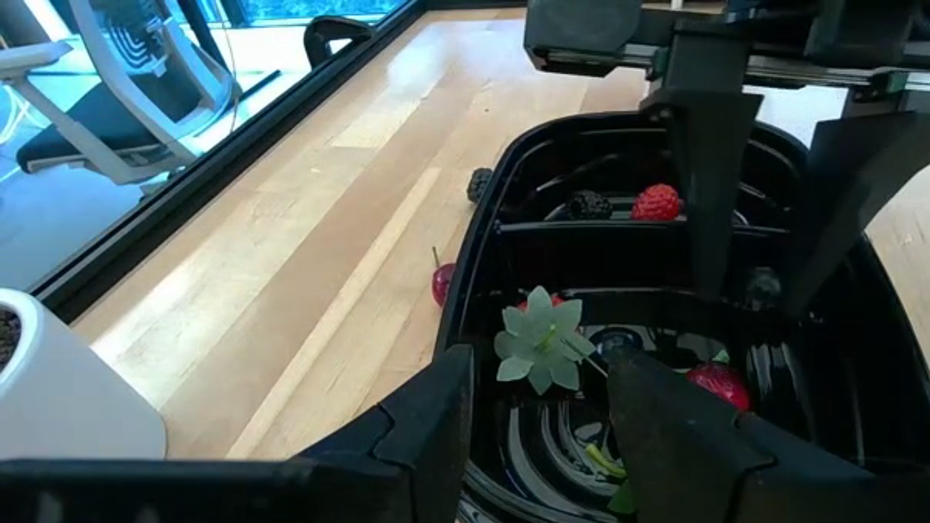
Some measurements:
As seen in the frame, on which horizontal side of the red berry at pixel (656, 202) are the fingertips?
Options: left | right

left

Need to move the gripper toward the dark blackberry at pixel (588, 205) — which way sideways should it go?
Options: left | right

right

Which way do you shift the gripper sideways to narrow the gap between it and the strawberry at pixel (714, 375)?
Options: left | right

right

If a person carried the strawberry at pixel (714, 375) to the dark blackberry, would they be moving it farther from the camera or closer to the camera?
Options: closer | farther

farther

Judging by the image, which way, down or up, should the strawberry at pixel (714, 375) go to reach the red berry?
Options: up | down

up

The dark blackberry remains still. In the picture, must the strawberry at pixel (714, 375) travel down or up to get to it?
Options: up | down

up

